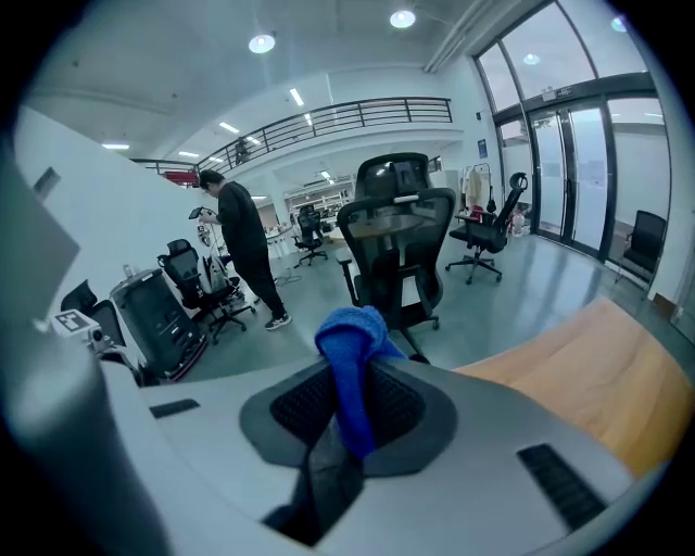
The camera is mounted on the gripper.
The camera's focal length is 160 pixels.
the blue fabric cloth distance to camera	0.3 ft
